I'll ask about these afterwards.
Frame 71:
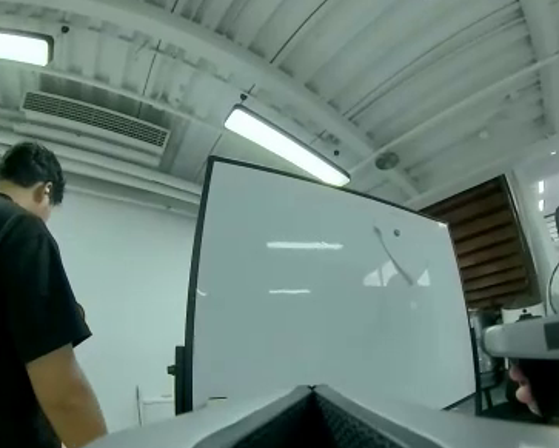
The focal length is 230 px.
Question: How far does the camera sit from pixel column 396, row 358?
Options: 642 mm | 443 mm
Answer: 642 mm

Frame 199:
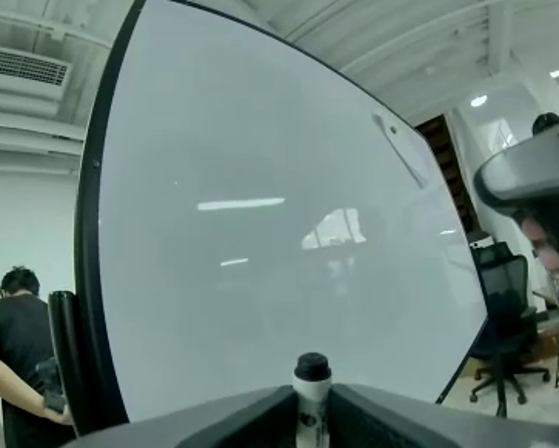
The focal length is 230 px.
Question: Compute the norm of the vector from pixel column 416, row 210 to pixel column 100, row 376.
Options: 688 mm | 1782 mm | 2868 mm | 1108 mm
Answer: 688 mm

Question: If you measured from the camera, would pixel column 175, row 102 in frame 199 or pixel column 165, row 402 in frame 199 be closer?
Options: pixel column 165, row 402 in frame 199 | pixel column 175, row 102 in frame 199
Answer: pixel column 165, row 402 in frame 199

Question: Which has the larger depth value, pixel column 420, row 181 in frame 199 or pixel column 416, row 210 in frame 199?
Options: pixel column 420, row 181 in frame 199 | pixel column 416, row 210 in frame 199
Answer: pixel column 420, row 181 in frame 199

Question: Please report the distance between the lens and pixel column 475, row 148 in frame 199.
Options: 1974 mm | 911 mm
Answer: 1974 mm

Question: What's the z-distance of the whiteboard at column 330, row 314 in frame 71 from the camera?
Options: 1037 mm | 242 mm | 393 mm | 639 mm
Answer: 639 mm

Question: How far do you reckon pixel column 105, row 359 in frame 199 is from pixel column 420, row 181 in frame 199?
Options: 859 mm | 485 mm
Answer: 859 mm

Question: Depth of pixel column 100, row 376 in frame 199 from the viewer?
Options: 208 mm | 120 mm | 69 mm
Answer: 120 mm

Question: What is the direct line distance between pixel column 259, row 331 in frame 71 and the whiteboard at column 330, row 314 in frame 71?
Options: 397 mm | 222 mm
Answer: 222 mm

